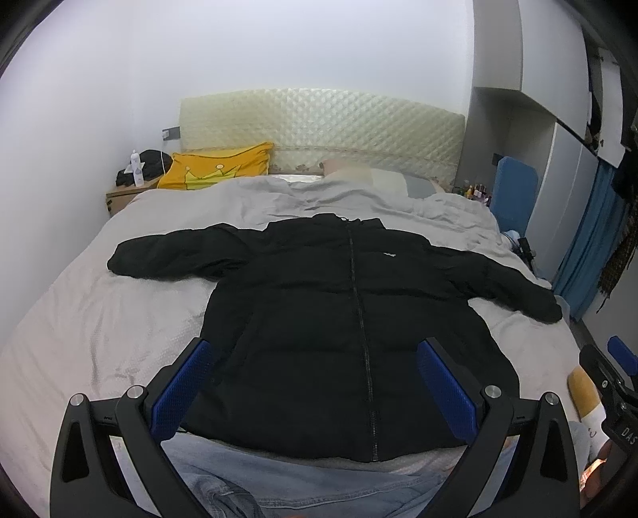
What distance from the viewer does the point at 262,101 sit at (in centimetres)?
113.6

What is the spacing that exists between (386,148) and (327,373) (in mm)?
1327

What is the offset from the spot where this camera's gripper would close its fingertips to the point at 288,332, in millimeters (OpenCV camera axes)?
(-48, 75, 283)

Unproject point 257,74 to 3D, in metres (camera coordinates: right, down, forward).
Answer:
(-0.347, -1.148, 1.089)

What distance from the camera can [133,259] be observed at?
1.827ft

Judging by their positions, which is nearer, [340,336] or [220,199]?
[340,336]

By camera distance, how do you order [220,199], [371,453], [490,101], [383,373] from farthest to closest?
[490,101]
[220,199]
[383,373]
[371,453]

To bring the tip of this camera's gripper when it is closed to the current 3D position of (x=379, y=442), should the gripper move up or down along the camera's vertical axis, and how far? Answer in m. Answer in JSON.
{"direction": "down", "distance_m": 0.192}

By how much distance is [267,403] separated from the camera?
30.2 cm

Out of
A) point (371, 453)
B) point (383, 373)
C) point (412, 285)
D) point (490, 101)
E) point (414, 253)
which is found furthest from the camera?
point (490, 101)

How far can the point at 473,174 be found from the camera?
4.443 feet

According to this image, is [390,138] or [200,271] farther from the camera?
[390,138]

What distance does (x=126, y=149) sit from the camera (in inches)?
46.85

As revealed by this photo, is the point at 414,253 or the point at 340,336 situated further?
the point at 414,253

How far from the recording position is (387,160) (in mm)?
1318

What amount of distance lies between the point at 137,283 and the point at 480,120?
193.6 centimetres

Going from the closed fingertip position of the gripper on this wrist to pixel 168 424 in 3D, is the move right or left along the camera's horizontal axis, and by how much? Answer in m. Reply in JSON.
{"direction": "left", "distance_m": 0.053}

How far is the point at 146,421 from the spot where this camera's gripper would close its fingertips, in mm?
95

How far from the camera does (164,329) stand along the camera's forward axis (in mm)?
428

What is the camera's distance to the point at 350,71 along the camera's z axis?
1.086 m

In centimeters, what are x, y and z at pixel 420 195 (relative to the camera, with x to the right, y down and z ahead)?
(49.0, -35.0, 106.0)

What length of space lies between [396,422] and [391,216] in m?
0.754

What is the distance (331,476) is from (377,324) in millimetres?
275

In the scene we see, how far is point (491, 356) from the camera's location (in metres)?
0.369

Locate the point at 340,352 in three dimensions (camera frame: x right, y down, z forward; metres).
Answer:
(0.039, 0.134, 0.383)

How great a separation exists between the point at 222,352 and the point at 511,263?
0.941 meters

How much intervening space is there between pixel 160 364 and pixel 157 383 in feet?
1.254
